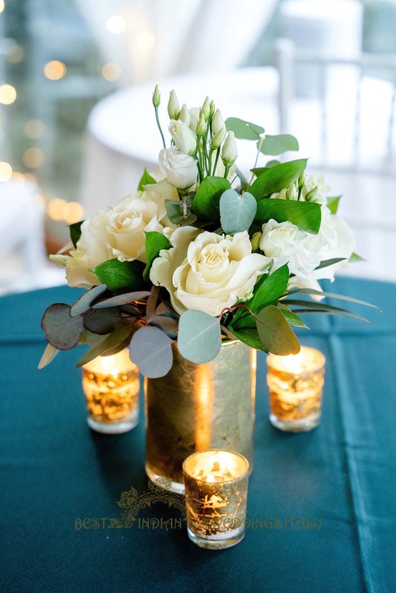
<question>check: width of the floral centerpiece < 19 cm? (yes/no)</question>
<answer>No.</answer>
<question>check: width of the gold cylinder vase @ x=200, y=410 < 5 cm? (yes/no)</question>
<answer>No.</answer>
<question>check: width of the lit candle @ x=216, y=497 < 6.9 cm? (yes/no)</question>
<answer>Yes.</answer>
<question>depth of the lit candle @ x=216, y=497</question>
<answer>89.6 cm.</answer>
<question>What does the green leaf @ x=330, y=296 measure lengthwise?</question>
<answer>8.2 cm.</answer>
